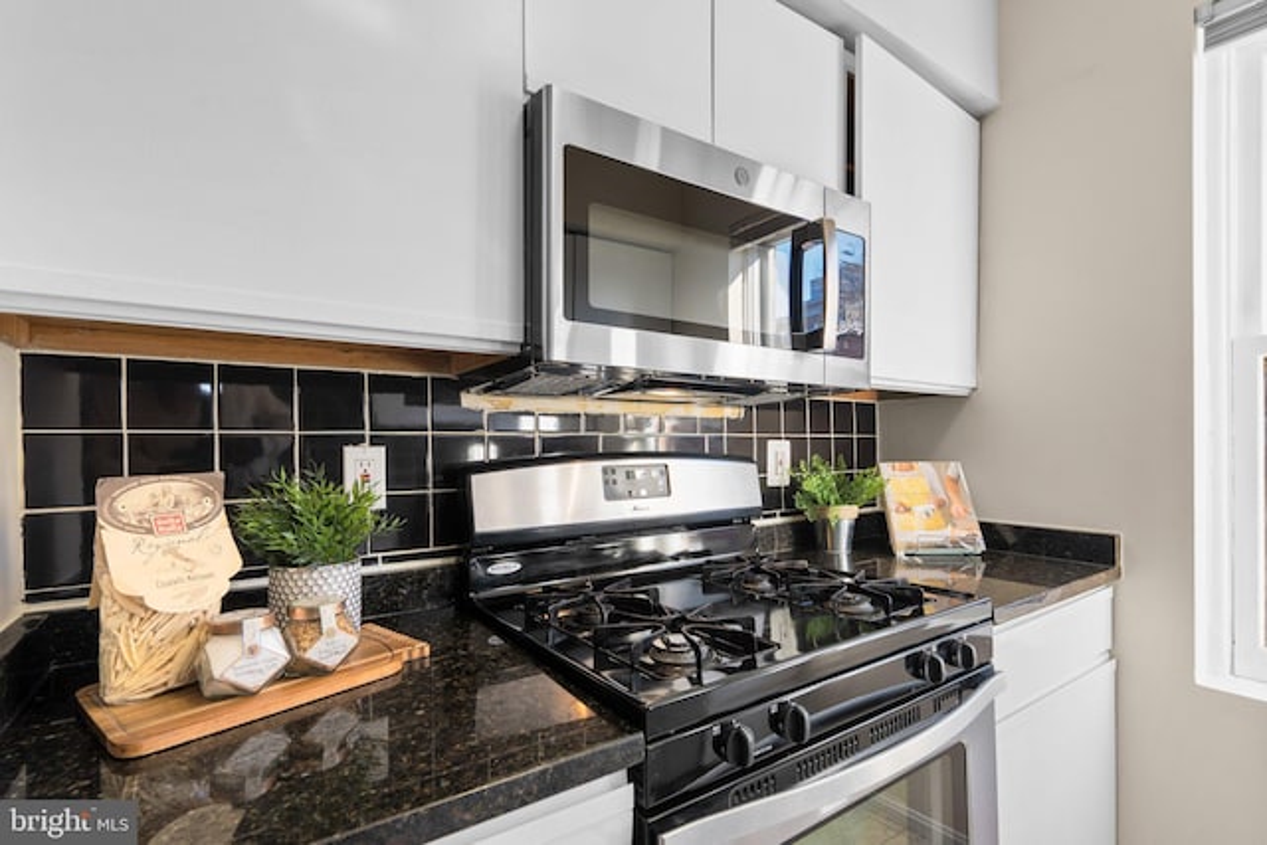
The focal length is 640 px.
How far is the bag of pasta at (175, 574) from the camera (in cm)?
74.7
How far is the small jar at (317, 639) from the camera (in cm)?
80.8
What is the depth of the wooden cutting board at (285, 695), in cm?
71.6
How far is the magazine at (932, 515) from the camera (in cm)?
171.1
